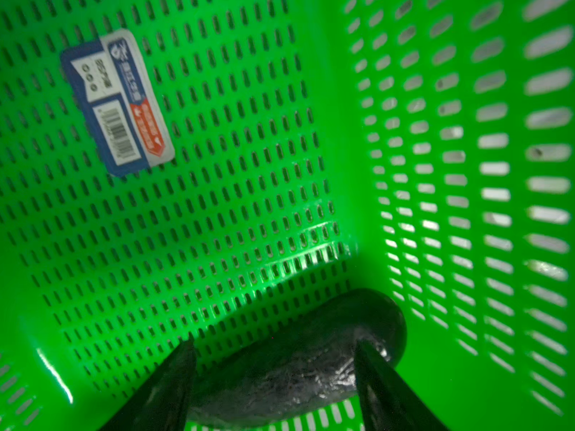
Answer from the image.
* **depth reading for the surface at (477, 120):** 0.081 meters
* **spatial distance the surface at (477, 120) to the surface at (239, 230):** 0.111 meters
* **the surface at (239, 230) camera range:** 0.136 meters
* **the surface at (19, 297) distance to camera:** 0.127 meters
